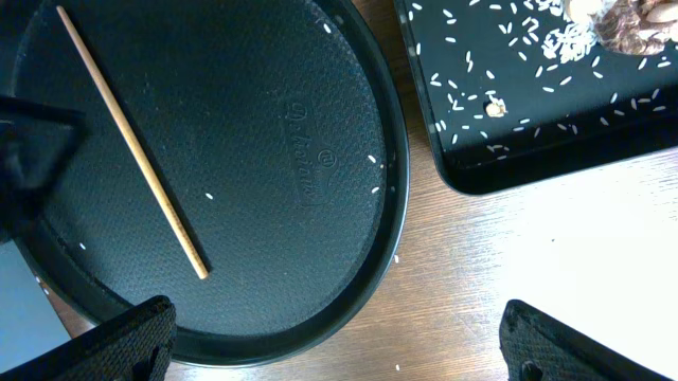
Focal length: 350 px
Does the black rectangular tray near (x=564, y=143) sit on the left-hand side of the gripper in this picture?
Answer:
No
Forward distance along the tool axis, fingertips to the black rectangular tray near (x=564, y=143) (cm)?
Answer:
~15 centimeters
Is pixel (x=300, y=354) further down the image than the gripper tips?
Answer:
Yes
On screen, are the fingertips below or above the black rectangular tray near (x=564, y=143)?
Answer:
Below
